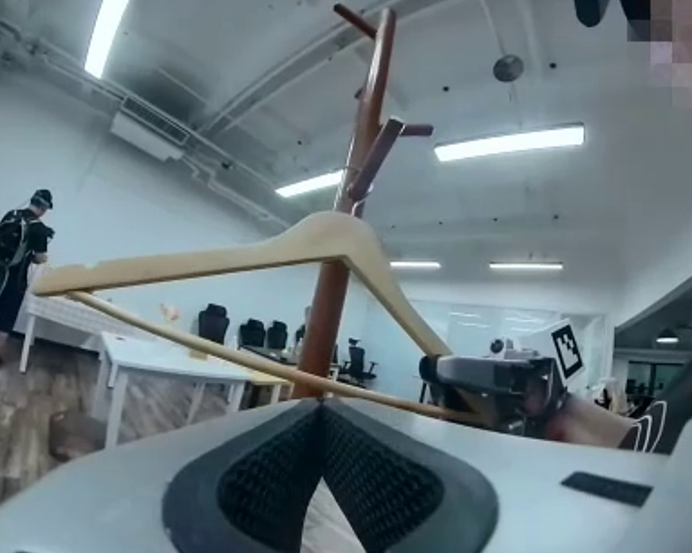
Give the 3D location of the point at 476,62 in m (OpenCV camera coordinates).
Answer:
(1.201, -1.865, 1.942)

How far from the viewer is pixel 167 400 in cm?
227.5

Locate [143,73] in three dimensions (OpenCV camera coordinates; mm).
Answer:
(-2241, -2327, 2134)

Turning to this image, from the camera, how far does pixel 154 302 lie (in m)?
3.088

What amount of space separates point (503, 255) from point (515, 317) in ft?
4.054

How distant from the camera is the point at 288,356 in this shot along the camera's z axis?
9.538 ft

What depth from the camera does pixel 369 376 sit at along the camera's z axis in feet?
19.378

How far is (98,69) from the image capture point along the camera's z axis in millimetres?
1423

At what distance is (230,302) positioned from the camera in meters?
4.044

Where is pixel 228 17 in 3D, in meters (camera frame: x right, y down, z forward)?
(-0.930, -2.201, 1.618)

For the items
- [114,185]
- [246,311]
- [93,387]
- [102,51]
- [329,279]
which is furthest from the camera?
[246,311]

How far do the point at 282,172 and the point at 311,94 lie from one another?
1795 mm

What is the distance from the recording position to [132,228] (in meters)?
2.924

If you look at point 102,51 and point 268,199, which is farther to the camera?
point 268,199

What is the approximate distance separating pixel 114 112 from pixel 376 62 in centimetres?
414.8

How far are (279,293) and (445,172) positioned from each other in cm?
338.4

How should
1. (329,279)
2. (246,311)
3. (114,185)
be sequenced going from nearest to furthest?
(329,279), (114,185), (246,311)

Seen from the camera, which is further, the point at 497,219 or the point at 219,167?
the point at 497,219

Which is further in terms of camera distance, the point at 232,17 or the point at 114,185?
the point at 114,185

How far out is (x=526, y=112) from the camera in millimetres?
2302

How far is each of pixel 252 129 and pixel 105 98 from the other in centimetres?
201.8

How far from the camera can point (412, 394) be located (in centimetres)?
537.5

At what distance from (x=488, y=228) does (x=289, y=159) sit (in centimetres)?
368.5
